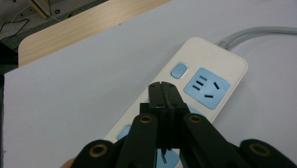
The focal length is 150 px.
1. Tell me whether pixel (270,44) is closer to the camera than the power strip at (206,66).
no
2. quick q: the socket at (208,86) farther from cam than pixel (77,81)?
no
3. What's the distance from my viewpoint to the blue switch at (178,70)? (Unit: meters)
0.161
